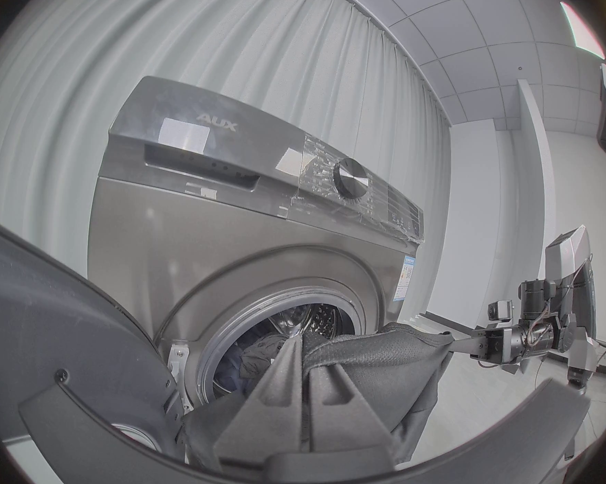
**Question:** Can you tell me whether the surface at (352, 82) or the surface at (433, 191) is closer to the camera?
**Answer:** The closer one is the surface at (352, 82).

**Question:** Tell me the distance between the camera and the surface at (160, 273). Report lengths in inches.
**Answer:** Around 6.0 inches.

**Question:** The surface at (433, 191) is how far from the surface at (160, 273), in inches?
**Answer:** Roughly 89.4 inches.

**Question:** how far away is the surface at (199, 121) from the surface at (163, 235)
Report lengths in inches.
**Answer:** It's about 4.8 inches.

